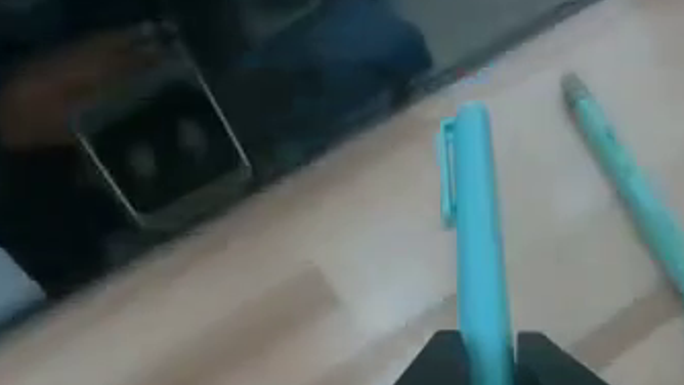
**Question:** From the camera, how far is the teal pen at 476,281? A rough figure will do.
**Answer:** 10 centimetres

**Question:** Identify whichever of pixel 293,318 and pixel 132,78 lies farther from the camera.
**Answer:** Pixel 132,78

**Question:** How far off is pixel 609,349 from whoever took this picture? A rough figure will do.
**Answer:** 13 centimetres

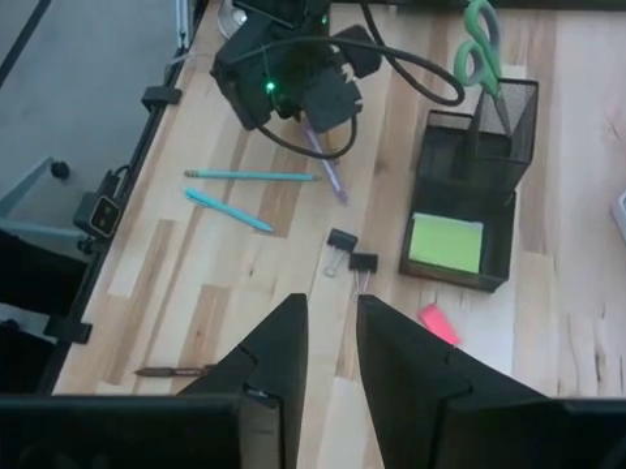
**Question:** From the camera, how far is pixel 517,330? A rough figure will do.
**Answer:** 46 centimetres

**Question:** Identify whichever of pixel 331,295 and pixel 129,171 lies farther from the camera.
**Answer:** Pixel 129,171

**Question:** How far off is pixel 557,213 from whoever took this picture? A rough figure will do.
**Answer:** 50 centimetres

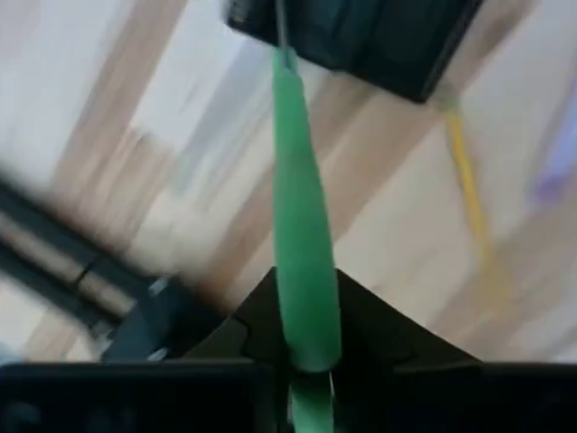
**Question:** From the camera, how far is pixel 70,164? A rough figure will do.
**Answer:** 30 centimetres

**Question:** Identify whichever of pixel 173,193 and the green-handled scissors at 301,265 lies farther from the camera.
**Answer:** Pixel 173,193

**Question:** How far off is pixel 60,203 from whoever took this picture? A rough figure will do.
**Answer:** 31 centimetres

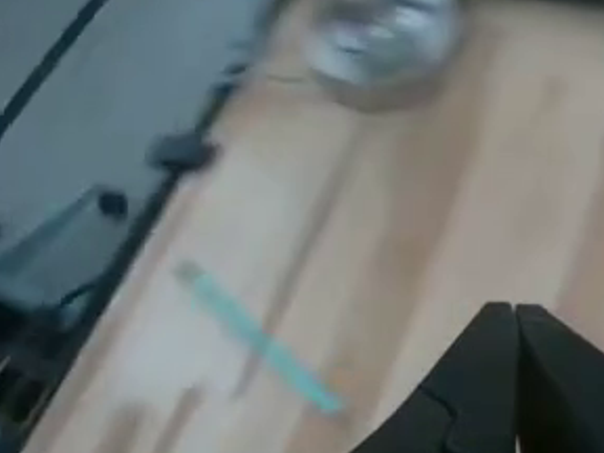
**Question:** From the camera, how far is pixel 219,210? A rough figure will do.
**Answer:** 55 centimetres

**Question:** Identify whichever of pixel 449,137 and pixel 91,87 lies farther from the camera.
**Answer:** Pixel 91,87

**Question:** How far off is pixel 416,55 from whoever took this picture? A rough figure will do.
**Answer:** 51 centimetres

